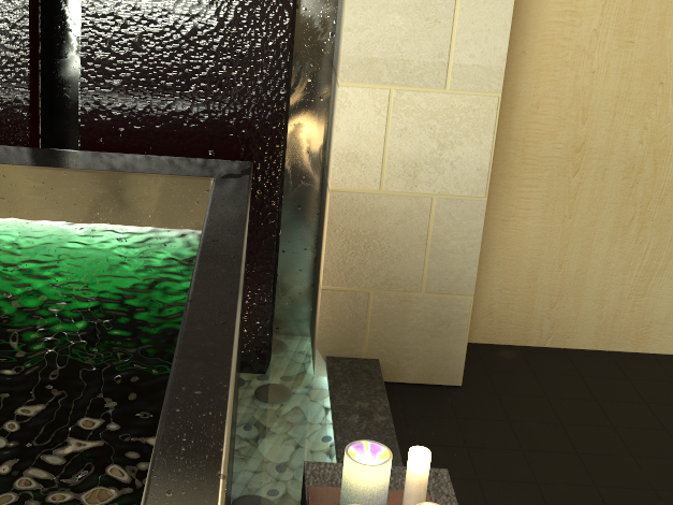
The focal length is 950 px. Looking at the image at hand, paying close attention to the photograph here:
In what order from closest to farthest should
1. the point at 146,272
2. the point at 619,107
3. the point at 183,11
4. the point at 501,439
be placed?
the point at 146,272 < the point at 183,11 < the point at 501,439 < the point at 619,107

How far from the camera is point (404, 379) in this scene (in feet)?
9.81

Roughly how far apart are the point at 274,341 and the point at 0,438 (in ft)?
5.96

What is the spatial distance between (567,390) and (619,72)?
1014 millimetres

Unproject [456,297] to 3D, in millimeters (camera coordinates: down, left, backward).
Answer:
(132, -361, -2905)

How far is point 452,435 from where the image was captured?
2739 mm

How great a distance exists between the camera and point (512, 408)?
9.57ft

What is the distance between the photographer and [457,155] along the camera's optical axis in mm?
2747

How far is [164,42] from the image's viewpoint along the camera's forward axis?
8.52ft

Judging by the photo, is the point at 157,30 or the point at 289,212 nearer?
the point at 157,30

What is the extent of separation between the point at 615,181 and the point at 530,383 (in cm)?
71

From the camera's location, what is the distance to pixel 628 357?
333 cm

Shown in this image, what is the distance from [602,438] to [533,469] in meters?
0.30

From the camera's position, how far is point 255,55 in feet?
8.61

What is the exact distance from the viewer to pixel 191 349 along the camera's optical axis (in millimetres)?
1428

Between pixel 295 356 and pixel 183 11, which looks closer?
pixel 183 11

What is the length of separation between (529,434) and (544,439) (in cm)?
4

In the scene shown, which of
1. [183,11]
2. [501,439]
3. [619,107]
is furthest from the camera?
[619,107]

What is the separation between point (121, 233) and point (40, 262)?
0.25 metres

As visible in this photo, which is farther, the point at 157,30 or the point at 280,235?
the point at 280,235

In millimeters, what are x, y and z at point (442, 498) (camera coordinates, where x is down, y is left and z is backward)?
(525, -227, -2102)

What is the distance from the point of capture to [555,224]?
126 inches

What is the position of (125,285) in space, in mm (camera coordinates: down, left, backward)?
(66, 430, -1924)
